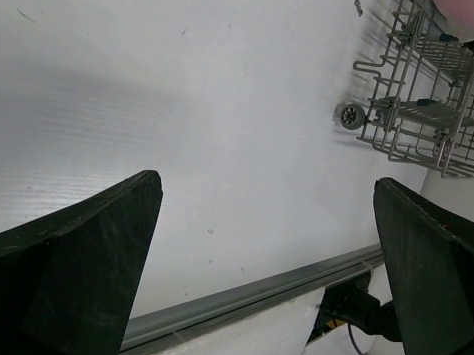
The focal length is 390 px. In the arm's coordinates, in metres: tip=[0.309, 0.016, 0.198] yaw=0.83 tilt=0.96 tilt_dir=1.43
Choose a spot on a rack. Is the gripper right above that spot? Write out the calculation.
Rack: at (457, 129)
Where the gripper would land: (59, 90)
Error right in the image ≈ 0.348 m
Error up in the image ≈ -0.091 m
Image right, in the arm's axes = (cos(yaw), sin(yaw)) = (cos(0.83), sin(0.83)) = (0.675, 0.738)
Image up, in the arm's axes = (-sin(yaw), cos(yaw)) = (-0.738, 0.675)
Move = error right × image right + error up × image up = 0.348 × (0.675, 0.738) + (-0.091) × (-0.738, 0.675) = (0.302, 0.195) m
New position = tip + move = (0.309, 0.016) + (0.302, 0.195) = (0.611, 0.211) m
Length of the move = √(0.302² + 0.195²) = 0.359 m
Lined up (within 0.02 m)? 0.359 ≥ 0.02, so no
